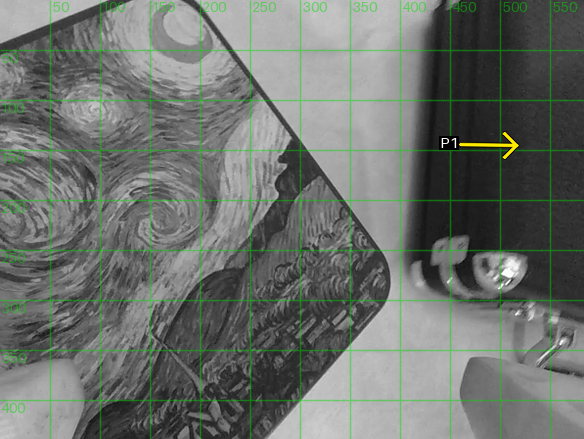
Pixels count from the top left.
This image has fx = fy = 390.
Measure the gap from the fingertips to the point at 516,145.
170 millimetres
